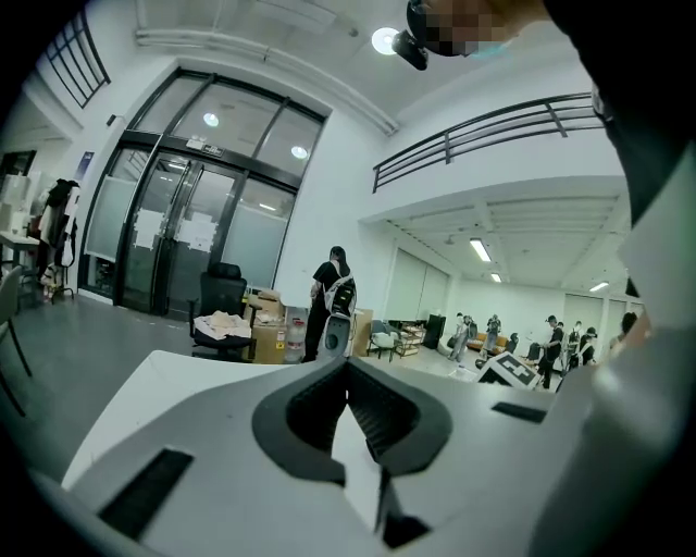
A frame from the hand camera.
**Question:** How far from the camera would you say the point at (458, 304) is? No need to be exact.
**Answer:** 5.3 meters

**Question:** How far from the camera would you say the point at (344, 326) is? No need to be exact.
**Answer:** 1.7 meters

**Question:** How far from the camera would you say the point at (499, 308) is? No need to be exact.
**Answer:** 4.1 meters

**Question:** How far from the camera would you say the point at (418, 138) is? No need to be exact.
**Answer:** 2.4 meters

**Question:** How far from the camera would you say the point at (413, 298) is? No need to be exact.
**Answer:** 4.4 meters

